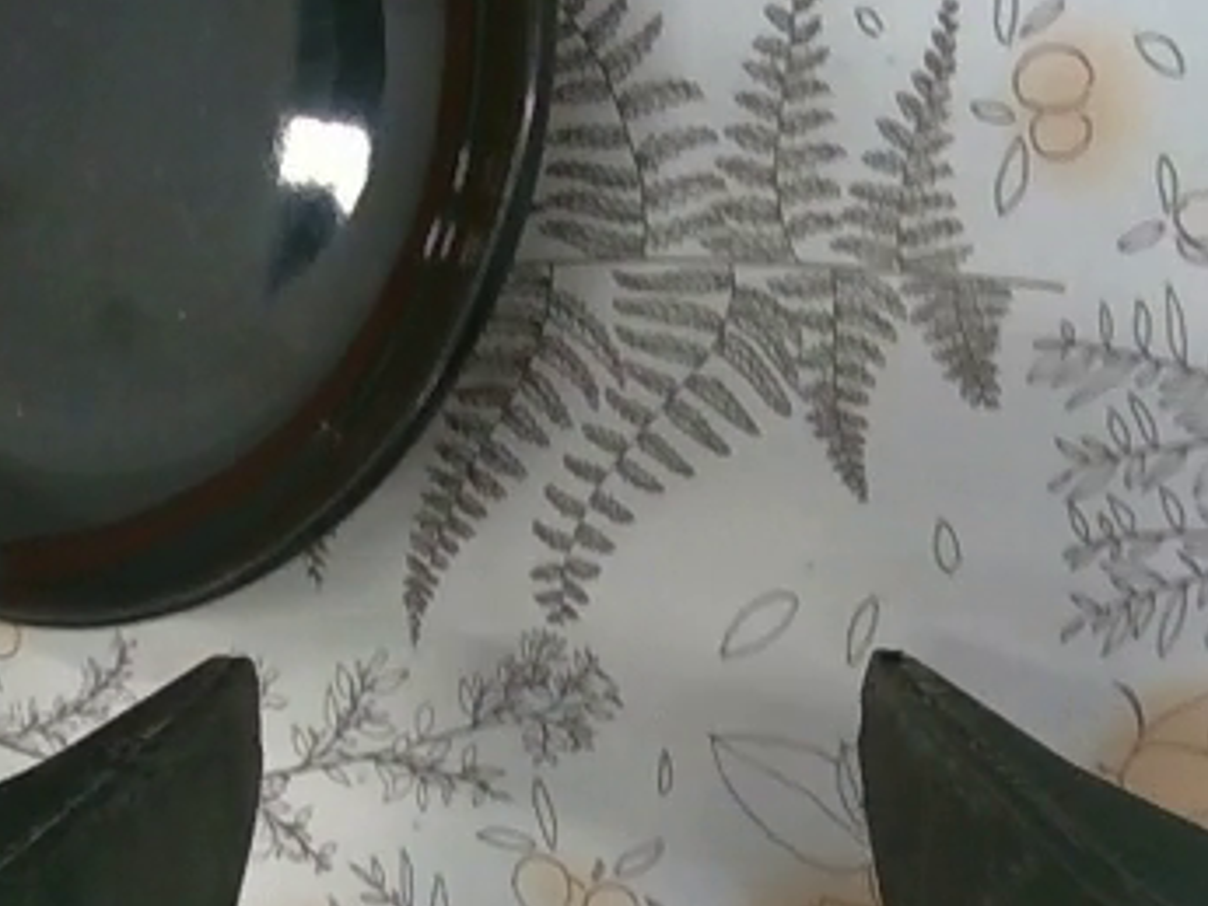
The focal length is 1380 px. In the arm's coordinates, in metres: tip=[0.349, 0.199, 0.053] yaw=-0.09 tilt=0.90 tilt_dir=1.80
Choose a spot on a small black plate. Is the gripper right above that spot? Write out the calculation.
Small black plate: at (99, 1)
Spot straight below the gripper: (669, 648)
Offset right in the picture ≈ -0.074 m
Offset up in the picture ≈ 0.088 m
Picture right, in the arm's axes = (cos(yaw), sin(yaw)) = (cos(-0.09), sin(-0.09)) = (0.996, -0.090)
Picture up, in the arm's axes = (-sin(yaw), cos(yaw)) = (0.090, 0.996)
Move = offset right × picture right + offset up × picture up = -0.074 × (0.996, -0.090) + 0.088 × (0.090, 0.996) = (-0.066, 0.094) m
Goal = tip + move = (0.349, 0.199) + (-0.066, 0.094) = (0.283, 0.293) m
Distance to move = √((-0.066)² + 0.094²) = 0.115 m
Lined up (within 0.02 m)? 0.115 ≥ 0.02, so no
